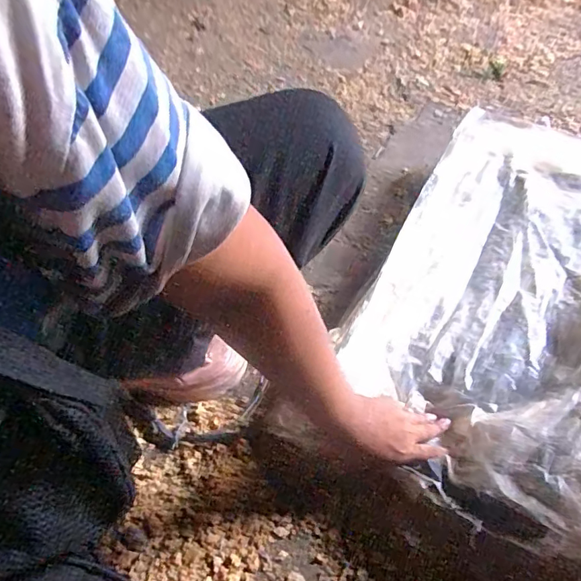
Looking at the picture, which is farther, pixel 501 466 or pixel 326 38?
pixel 326 38

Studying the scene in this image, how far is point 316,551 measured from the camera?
0.499 meters

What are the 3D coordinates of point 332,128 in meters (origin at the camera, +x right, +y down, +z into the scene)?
(0.037, -0.128, 0.435)

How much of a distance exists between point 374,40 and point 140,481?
983mm

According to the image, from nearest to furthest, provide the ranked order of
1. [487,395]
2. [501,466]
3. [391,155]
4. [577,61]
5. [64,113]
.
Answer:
[64,113], [501,466], [487,395], [391,155], [577,61]

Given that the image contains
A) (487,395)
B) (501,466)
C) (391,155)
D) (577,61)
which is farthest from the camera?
(577,61)

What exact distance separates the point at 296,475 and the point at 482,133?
2.015 ft

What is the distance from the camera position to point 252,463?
56.1cm

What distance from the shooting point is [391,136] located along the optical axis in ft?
3.055

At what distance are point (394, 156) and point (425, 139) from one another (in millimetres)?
70

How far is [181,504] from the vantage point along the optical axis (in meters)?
0.544

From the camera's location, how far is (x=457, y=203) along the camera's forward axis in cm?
75.2

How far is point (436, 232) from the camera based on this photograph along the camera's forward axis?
0.719 metres

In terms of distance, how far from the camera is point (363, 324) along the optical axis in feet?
2.037

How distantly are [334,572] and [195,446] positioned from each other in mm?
227

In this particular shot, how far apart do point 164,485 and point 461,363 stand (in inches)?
15.63

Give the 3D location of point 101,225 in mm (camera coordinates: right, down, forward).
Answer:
(-76, -24, 211)

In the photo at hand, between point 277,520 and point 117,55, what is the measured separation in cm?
47.0

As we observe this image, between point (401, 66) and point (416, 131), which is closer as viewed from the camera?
point (416, 131)

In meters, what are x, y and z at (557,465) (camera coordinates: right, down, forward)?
(0.275, 0.179, 0.457)

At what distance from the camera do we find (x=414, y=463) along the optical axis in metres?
0.488

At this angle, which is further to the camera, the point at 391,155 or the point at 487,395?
the point at 391,155

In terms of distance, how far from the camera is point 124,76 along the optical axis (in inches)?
8.24
